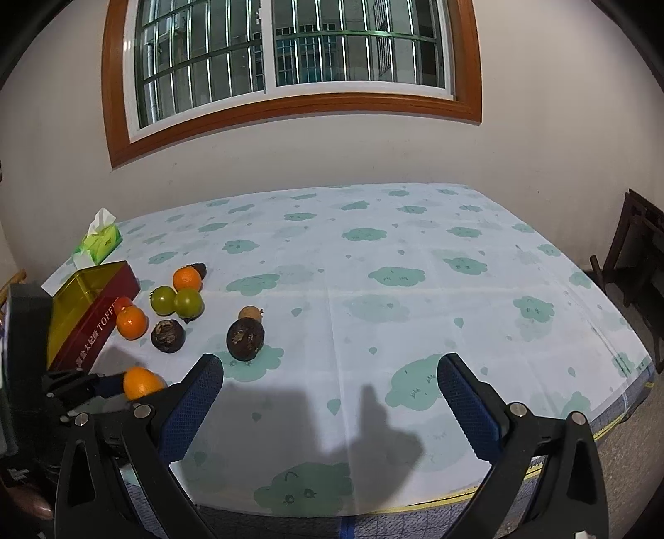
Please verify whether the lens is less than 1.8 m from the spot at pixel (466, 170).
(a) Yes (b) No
(a) Yes
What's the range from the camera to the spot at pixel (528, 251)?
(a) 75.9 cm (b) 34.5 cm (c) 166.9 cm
(b) 34.5 cm
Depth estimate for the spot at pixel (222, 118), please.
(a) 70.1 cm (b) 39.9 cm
(a) 70.1 cm
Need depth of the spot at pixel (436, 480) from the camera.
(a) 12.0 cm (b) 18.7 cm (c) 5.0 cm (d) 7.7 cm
(a) 12.0 cm
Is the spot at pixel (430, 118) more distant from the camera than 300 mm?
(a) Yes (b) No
(a) Yes
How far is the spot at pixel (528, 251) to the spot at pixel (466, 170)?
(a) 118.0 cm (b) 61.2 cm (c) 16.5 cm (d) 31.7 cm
(b) 61.2 cm
